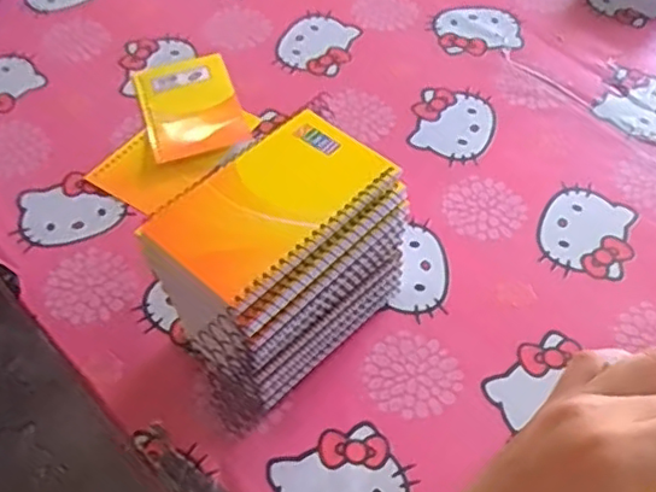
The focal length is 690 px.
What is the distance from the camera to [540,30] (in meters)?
0.666

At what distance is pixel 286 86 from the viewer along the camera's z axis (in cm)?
64.9

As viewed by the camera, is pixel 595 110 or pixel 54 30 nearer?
pixel 595 110

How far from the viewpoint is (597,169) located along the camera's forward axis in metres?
0.549

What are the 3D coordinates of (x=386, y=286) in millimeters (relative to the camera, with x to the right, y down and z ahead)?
(41, 29, 468)

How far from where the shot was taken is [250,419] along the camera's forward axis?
0.433 metres

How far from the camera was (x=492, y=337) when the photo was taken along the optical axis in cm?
46.4

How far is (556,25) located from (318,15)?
23.1cm

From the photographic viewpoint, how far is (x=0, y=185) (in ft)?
1.967

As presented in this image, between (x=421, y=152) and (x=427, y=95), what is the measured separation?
2.60 inches

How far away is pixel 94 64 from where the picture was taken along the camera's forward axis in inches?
27.16

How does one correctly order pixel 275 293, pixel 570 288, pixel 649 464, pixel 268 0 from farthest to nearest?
pixel 268 0
pixel 570 288
pixel 275 293
pixel 649 464

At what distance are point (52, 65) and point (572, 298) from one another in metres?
0.522

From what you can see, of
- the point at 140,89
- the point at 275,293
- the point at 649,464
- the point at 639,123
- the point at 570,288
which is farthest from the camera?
the point at 140,89

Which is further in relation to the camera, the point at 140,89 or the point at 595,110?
the point at 140,89

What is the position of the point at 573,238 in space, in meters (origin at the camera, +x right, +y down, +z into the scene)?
(0.189, -0.006, 0.509)

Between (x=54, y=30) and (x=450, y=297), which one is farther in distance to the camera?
(x=54, y=30)

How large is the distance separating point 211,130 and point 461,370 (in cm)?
30.4

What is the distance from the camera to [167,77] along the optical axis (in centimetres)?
66.5

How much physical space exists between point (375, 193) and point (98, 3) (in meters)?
0.479

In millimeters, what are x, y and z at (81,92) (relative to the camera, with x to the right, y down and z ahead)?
(-213, -131, 663)

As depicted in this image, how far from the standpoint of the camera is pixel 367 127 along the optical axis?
1.971ft

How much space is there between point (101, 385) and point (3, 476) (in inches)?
46.61
